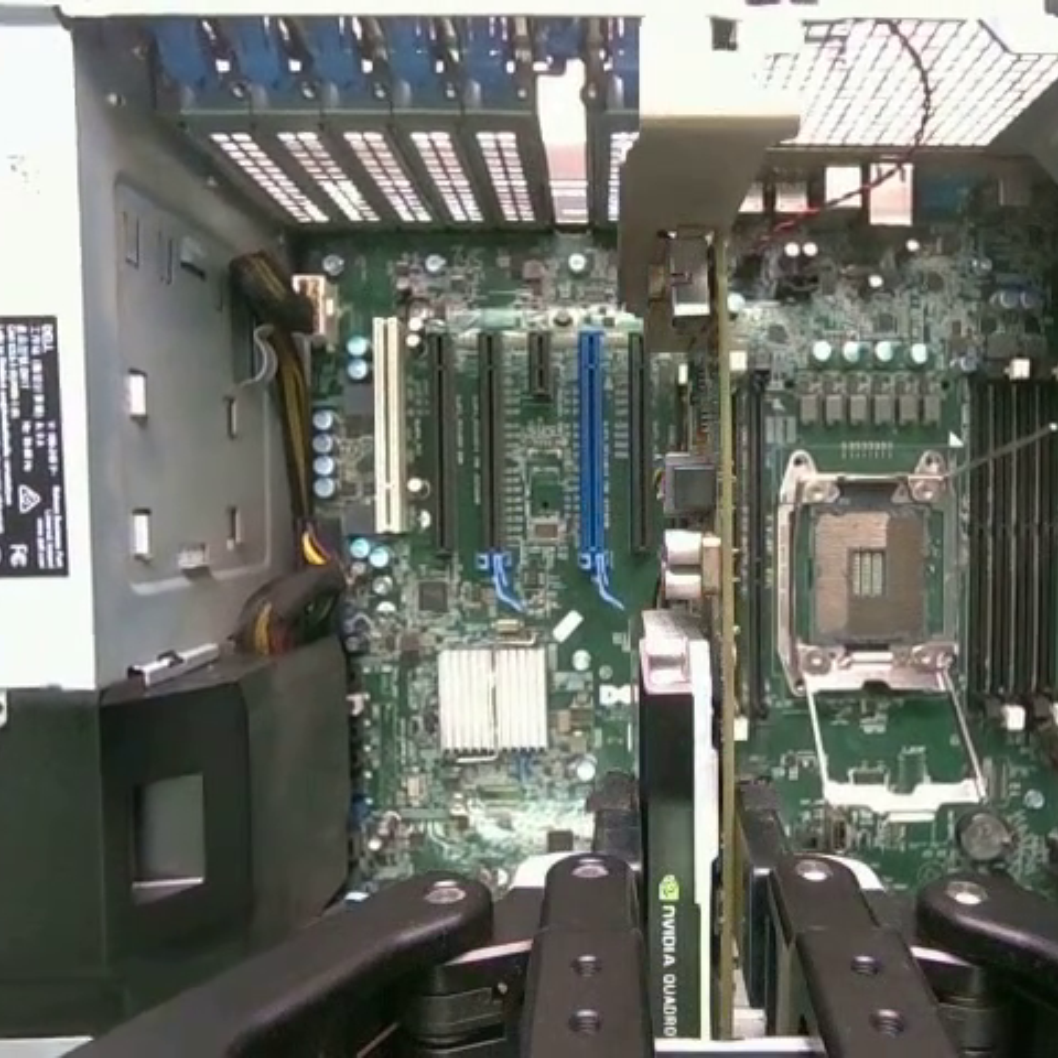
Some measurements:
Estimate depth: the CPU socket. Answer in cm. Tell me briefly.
36.5 cm, roughly.

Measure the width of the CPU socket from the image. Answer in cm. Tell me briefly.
About 7.4 cm, judging by the image.

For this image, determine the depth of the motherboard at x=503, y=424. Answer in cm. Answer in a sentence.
The depth is 35.8 cm.

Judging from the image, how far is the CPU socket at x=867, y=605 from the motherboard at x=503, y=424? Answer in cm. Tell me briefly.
Close to 16.9 cm.

